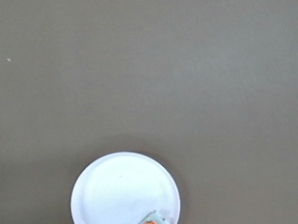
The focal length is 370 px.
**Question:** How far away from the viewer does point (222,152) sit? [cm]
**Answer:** It's 63.6 cm away.

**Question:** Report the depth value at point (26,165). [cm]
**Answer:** Estimated at 64.5 cm.

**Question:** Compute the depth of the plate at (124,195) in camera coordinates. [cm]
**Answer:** That's 63.4 cm.

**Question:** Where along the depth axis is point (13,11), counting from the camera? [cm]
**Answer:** It's roughly 64.1 cm from the lens.

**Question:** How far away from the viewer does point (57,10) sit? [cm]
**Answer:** 64.0 cm, roughly.

